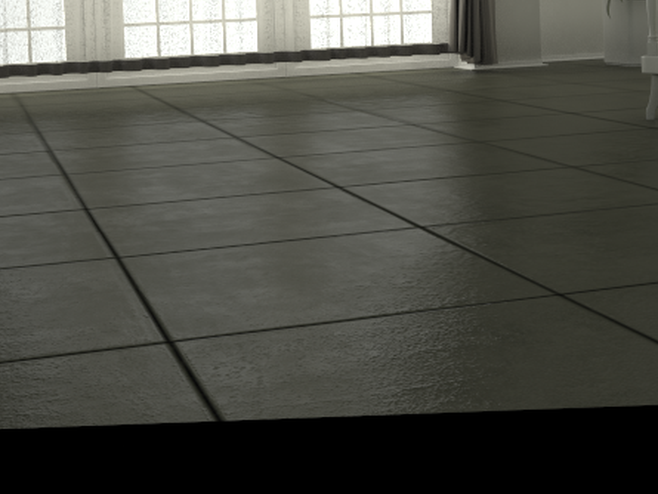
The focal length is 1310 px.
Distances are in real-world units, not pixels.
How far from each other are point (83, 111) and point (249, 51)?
4.75 ft

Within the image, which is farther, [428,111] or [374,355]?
[428,111]

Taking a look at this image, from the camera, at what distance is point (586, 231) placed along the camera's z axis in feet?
8.07

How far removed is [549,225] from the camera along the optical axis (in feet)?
8.31

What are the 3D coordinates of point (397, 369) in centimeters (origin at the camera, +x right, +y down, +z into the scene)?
(9, 15, 166)

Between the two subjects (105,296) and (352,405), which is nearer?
(352,405)

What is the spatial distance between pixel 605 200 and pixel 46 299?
1235 millimetres

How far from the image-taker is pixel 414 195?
295cm

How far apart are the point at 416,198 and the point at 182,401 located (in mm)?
1408

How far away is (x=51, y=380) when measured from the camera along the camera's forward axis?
5.55ft

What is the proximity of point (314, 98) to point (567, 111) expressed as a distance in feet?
4.46

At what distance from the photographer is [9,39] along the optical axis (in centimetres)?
634

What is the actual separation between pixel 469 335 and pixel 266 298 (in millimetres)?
392

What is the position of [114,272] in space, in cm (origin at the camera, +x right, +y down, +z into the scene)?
(-37, 4, 230)

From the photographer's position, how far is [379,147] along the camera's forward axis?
385 centimetres

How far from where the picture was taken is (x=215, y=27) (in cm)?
651

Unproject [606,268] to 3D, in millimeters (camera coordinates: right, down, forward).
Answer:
(455, 36, 2149)

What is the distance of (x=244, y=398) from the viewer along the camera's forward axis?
5.19ft

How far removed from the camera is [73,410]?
1.57 m

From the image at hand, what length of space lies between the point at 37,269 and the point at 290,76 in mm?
4783

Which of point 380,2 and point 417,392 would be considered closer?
point 417,392

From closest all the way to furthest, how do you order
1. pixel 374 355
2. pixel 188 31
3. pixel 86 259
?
pixel 374 355, pixel 86 259, pixel 188 31

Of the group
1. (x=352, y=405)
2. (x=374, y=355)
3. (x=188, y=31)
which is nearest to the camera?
(x=352, y=405)
